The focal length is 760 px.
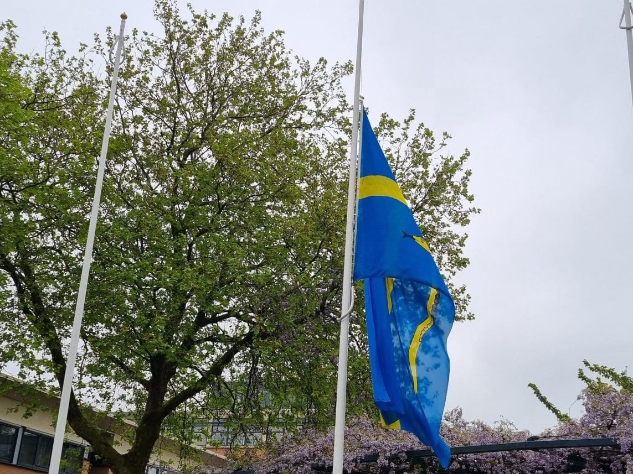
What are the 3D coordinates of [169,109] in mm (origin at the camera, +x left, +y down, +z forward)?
(4557, -3974, 23713)

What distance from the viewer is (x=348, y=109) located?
2511cm

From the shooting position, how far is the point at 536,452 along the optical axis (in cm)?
1512

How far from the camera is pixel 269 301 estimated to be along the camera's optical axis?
20.6m

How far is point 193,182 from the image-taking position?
22167 mm

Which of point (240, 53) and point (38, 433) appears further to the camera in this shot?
point (38, 433)

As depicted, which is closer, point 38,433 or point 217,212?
point 217,212

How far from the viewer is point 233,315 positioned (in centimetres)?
2191

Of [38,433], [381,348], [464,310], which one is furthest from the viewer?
[38,433]

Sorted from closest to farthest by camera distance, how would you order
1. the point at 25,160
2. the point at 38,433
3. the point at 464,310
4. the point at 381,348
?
the point at 381,348
the point at 25,160
the point at 464,310
the point at 38,433

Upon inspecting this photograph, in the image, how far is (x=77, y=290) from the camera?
67.8 feet

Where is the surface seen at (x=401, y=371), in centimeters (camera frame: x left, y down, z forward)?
(-128, 202, 1143)

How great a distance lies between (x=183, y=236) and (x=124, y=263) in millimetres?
1798

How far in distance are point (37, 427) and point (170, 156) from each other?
17.4 metres

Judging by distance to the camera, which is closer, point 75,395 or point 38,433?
point 75,395

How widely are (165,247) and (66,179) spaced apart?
10.8ft

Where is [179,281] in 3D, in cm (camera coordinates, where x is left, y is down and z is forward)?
(358, 117, 1996)

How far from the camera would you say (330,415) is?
69.5 feet

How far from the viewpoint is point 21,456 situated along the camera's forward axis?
108 feet

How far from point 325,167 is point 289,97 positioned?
2.53 m

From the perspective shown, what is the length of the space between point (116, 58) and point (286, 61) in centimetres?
883

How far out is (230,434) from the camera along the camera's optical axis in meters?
22.3

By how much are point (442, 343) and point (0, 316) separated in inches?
553
